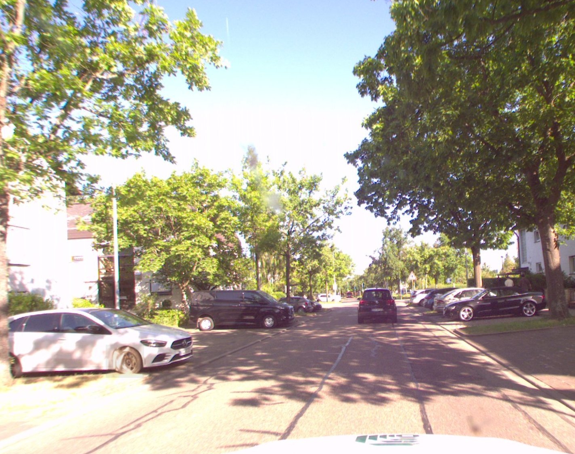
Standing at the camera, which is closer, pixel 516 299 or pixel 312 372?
pixel 312 372

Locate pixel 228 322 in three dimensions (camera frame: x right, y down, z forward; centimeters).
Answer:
(-272, 465, 1994)

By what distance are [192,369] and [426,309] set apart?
63.1 ft

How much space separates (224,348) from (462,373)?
28.3ft

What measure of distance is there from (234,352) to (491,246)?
16250 mm

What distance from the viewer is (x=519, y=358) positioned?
267 inches

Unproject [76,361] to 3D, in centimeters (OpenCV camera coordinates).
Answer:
(-456, 303, 980)

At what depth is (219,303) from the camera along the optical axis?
20.1 meters

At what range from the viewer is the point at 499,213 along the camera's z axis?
14.3m

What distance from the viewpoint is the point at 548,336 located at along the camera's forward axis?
8.81 meters

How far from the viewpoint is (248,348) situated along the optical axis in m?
12.5

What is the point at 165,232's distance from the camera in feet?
94.0

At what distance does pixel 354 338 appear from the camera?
12144 mm

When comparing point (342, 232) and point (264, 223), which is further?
point (342, 232)

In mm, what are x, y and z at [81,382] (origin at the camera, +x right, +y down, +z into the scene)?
(-3955, 3093, 8604)

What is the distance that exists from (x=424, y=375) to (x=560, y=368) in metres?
2.38

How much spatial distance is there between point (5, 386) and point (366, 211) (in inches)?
689

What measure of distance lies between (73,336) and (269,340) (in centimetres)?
612

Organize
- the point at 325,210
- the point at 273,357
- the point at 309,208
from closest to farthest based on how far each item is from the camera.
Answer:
the point at 273,357 < the point at 309,208 < the point at 325,210

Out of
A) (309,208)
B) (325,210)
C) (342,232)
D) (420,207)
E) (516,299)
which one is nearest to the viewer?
(516,299)

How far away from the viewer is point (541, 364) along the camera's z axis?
6.05 metres

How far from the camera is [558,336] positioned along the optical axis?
8632 millimetres

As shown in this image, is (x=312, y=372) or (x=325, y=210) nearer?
(x=312, y=372)
